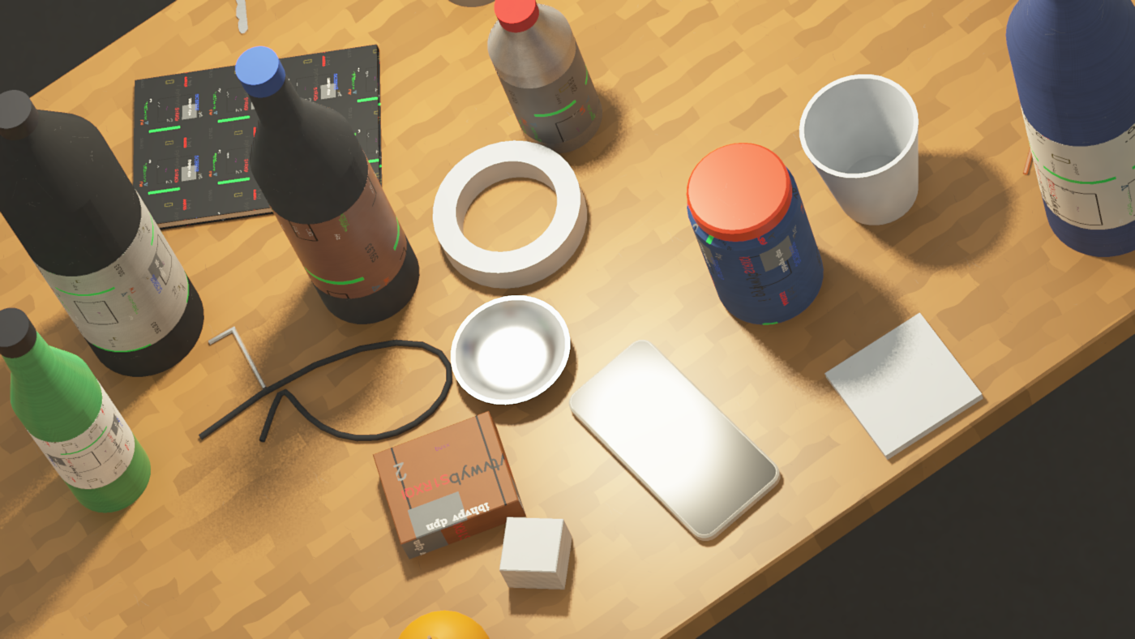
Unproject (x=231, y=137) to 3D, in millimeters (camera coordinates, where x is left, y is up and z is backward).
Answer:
(252, 136, -3161)

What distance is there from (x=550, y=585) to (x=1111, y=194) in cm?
47.1

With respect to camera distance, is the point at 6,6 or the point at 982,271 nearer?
the point at 982,271

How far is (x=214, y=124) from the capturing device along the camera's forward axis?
317.0cm

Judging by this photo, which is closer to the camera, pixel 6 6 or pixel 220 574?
pixel 220 574

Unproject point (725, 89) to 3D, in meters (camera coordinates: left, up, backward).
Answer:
(-0.116, 0.169, -3.101)

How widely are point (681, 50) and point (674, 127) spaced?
66 mm

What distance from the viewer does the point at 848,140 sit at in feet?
9.92

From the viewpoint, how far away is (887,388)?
116.07 inches

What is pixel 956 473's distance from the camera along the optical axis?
368.9 centimetres

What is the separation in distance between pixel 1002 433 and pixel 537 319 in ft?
2.57

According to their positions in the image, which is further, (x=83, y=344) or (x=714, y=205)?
(x=83, y=344)

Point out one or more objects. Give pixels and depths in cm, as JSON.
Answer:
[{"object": "bottle", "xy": [94, 240], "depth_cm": 292.6}]

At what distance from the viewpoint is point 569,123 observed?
3.07 meters

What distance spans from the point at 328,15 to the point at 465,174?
0.20 metres

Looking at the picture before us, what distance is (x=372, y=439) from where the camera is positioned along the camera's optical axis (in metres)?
3.02

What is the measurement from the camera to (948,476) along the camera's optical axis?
12.103ft

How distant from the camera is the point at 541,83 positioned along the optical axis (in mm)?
3020
